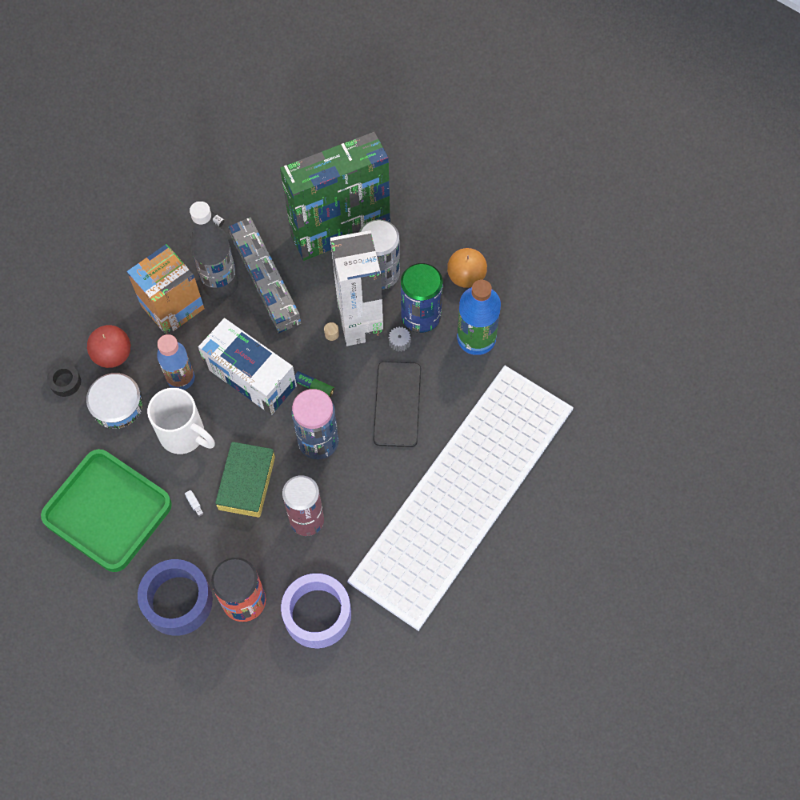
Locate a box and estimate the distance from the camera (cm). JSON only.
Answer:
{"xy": [358, 287], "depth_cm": 195.8}

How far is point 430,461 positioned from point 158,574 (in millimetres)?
452

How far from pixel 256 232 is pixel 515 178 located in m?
0.459

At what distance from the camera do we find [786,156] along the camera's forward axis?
2270 millimetres

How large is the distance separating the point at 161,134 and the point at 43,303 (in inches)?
14.81

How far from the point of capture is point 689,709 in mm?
1897

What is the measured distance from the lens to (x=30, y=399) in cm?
209.9

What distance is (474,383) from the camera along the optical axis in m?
2.104

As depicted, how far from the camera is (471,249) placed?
2143mm

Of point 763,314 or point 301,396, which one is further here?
point 763,314

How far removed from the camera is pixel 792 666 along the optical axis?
1.920 m

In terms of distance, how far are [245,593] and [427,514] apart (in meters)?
0.318

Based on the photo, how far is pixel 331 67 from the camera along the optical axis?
235.3 centimetres

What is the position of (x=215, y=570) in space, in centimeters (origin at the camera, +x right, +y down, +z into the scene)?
(-26.3, 24.2, 186.1)

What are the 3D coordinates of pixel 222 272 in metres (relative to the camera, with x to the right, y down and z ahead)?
(-0.284, -0.205, 2.095)

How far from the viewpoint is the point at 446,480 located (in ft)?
6.641

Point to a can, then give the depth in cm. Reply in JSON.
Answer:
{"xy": [114, 401], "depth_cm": 205.9}

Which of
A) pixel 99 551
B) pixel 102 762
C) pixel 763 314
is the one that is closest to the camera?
pixel 102 762

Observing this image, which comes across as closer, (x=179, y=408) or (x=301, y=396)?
(x=301, y=396)
